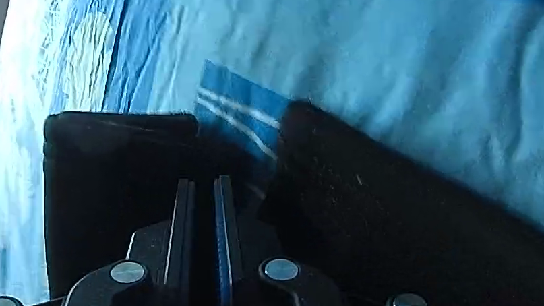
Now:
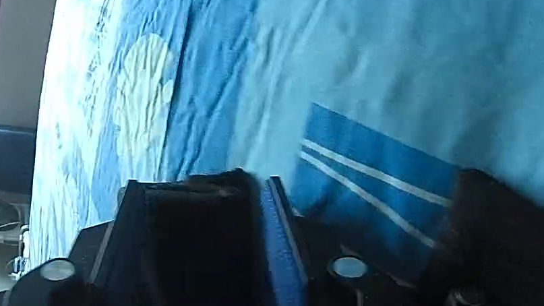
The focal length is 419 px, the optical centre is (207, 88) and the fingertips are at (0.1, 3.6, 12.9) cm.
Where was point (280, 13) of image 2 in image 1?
out of view
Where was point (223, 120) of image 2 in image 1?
[146, 80]
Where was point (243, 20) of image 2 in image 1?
[164, 0]
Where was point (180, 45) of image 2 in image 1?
[118, 20]
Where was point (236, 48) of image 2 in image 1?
[158, 21]
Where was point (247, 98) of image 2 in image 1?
[162, 61]
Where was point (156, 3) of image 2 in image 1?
out of view
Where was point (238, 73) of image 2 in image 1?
[158, 41]
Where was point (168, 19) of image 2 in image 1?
out of view
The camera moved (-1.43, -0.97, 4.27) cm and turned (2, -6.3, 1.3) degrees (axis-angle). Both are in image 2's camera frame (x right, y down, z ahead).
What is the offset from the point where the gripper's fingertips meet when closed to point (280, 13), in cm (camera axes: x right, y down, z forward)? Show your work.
Same point in image 1: out of view, so can't triangulate
Depth by eye ≈ 15.0 cm
Right of the camera = (x − centre x) × depth / focal length = (280 − 207) × 15.0 / 419 = 2.6 cm
Down from the camera = (y − centre y) × depth / focal length = (13 − 88) × 15.0 / 419 = -2.7 cm
From the fingertips = (right, down, depth) − fingertips = (2.6, -2.7, 15.0) − (0.1, 3.6, 12.9) = (2.5, -6.3, 2.1) cm
Would closing now pinch that exact spot? no
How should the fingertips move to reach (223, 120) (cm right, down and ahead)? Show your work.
Same point in image 1: (146, 80)
Lens distortion: small
With the camera's turn undone = (146, 80) rotated by (-2, 6.3, -1.3) degrees = (192, 96)
Shift in x = 192 − 223 = -31 px
Pixels from centre = 192 − 207 = -15 px
Depth = (focal length × move right − pixels from centre × move ahead) / shift = (419 × (-1.43) − (-15) × 4.27) / (-31) = (-599.17 − (-64.05)) / (-31) = -535.12 / (-31) = 17.3 cm
Right of the camera = (x − centre x) × depth / focal length = (223 − 207) × 17.3 / 419 = 0.7 cm
Down from the camera = (y − centre y) × depth / focal length = (120 − 88) × 17.3 / 419 = 1.3 cm
From the fingertips = (right, down, depth) − fingertips = (0.7, 1.3, 17.3) − (0.1, 3.6, 12.9) = (0.6, -2.3, 4.4) cm
Would closing now pinch that exact spot? no
